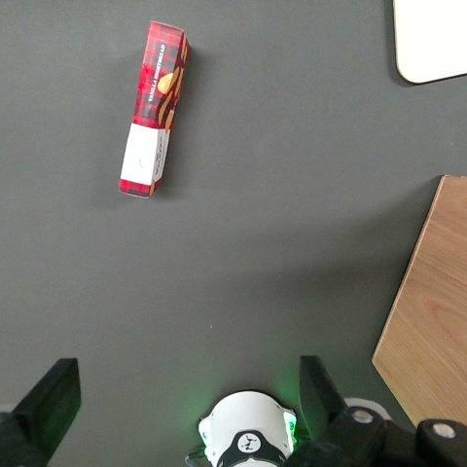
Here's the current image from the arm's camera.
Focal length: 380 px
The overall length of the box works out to 8in.
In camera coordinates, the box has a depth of 18in.
